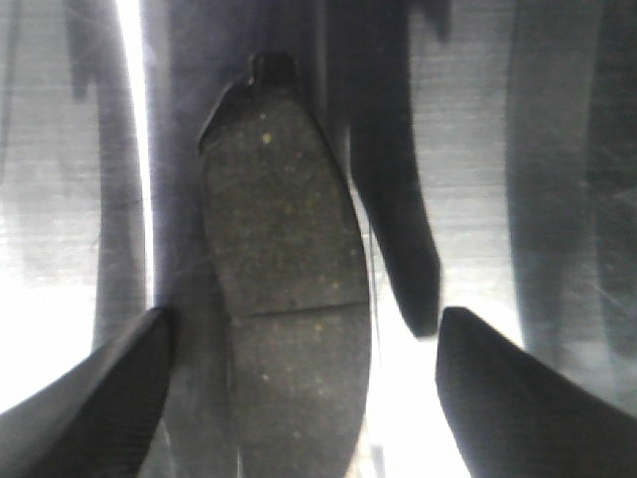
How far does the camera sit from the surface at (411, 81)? 12.6 centimetres.
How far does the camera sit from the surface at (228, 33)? 11.6 centimetres.
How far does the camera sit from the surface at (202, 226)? 12.9 centimetres.
